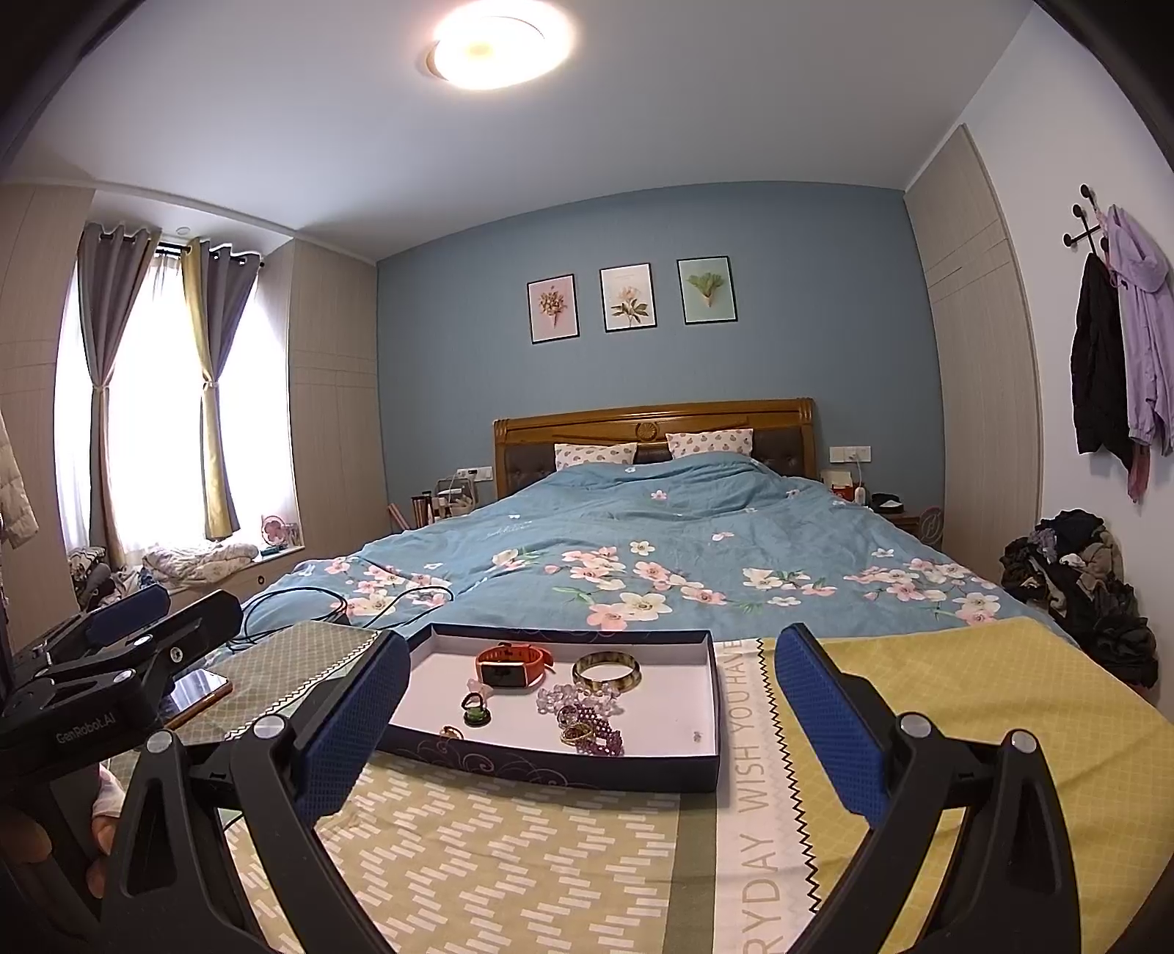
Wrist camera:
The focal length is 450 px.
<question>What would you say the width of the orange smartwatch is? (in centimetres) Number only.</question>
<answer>6.5</answer>
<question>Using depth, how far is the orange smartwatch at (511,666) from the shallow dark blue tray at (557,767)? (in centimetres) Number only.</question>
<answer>13.9</answer>
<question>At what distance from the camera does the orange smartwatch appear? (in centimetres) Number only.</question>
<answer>37.7</answer>
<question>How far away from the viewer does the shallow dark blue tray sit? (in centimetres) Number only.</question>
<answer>24.9</answer>
